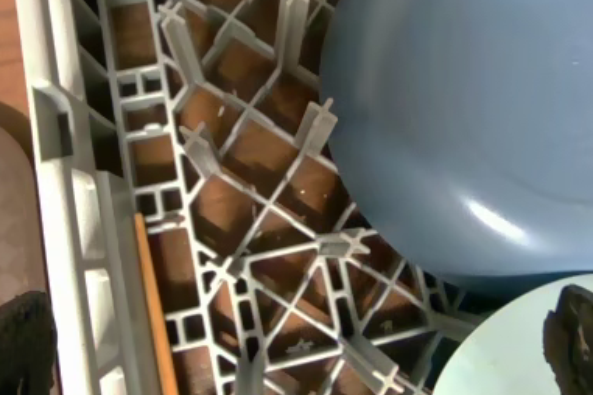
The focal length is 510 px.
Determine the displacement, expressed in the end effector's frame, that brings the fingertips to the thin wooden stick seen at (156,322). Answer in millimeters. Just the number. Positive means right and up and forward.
[-69, -112, 120]
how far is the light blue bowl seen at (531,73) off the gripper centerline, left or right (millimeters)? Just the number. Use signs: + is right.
95
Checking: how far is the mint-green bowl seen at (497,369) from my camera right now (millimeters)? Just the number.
188
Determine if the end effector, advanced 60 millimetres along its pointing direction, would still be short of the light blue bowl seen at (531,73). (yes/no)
Yes
